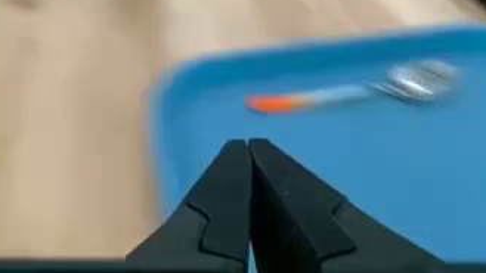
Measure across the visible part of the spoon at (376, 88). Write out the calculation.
Physical span: about 17.4 cm
Opposite edges: (254, 109), (455, 76)
Span in pixels = sqrt((455 - 254)^2 + (109 - 76)^2) = 204 px
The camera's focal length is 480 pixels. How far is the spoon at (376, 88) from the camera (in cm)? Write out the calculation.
Distance = focal length * physical span / span in pixels = 480 * 17.4 / 204 = 40.9 cm
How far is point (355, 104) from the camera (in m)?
0.402
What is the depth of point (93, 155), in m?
0.367
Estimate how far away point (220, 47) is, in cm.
47.4
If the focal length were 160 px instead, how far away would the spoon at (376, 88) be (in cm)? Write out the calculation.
Distance = focal length * physical span / span in pixels = 160 * 17.4 / 204 = 13.6 cm
